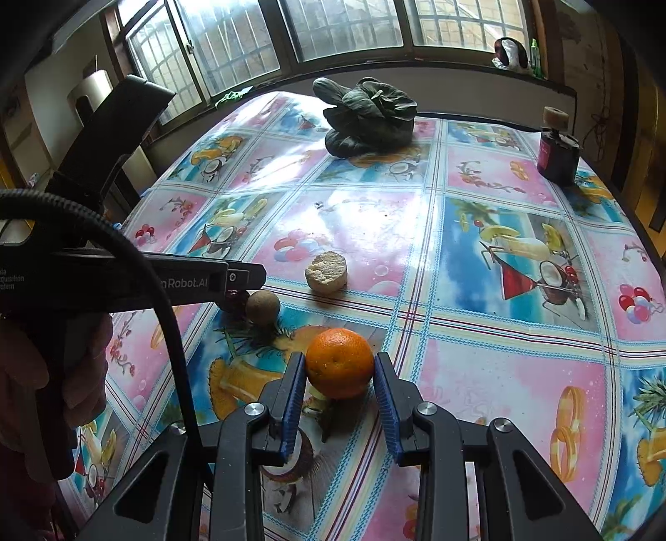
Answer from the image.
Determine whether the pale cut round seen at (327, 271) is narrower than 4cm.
yes
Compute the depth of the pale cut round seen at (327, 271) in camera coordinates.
16.6cm
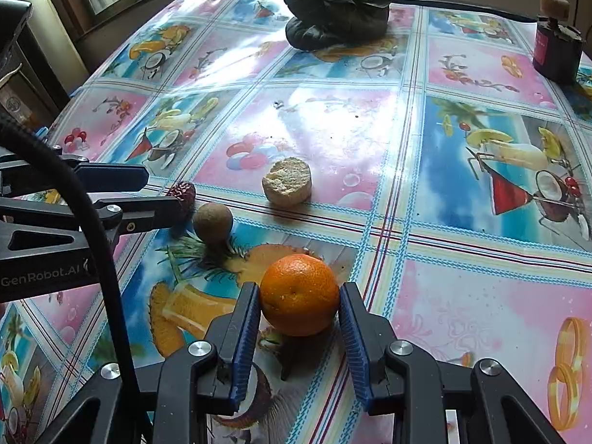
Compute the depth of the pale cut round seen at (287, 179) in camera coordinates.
16.6cm
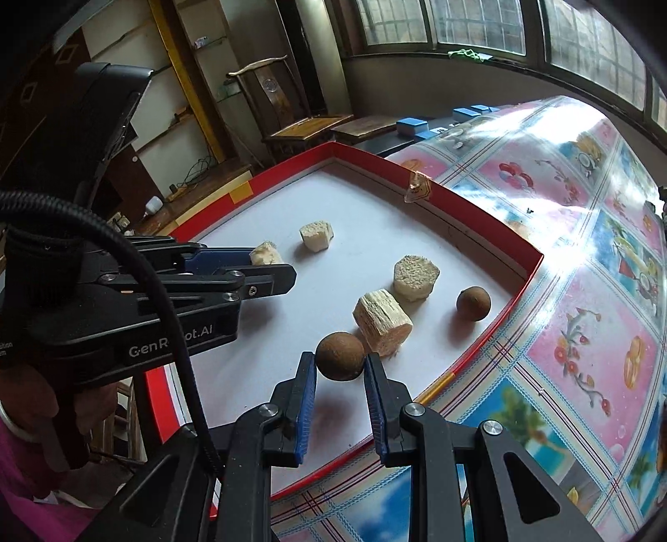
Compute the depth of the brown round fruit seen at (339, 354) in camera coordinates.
11.2cm
